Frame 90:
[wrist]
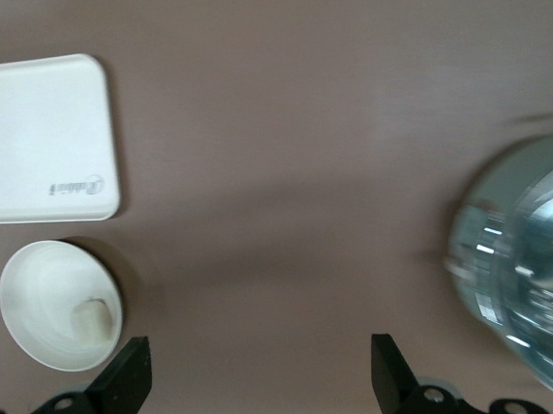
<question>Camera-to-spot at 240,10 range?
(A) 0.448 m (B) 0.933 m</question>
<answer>A</answer>
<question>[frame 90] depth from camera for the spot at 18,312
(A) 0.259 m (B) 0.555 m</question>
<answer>B</answer>
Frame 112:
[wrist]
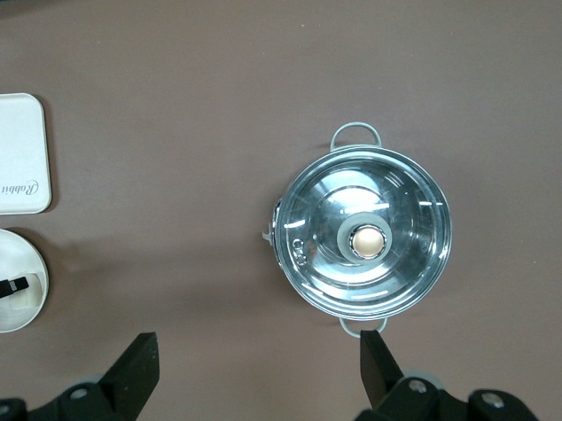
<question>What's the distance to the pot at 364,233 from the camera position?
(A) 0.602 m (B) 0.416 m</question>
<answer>B</answer>
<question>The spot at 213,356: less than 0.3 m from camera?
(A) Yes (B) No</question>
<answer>B</answer>
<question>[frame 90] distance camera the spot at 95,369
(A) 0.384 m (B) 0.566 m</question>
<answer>B</answer>
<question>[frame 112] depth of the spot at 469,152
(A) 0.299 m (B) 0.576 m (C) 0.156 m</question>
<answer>B</answer>
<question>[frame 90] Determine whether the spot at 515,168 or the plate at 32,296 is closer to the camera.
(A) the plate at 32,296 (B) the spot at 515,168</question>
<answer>B</answer>
